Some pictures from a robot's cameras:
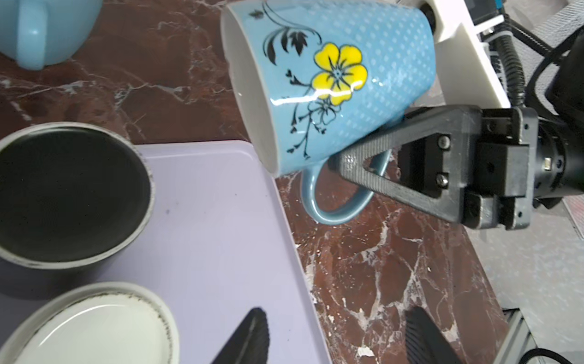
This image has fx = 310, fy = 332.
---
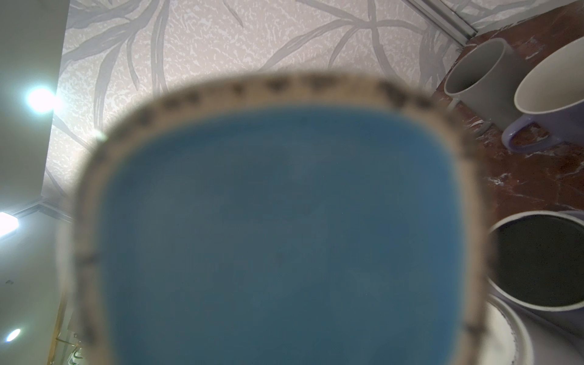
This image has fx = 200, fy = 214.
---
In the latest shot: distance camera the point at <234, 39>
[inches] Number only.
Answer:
22.1
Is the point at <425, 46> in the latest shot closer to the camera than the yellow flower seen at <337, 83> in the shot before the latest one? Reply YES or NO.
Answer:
NO
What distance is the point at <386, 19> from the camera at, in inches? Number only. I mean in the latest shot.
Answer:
21.6
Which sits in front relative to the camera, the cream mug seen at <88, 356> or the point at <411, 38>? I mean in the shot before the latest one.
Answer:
point at <411, 38>
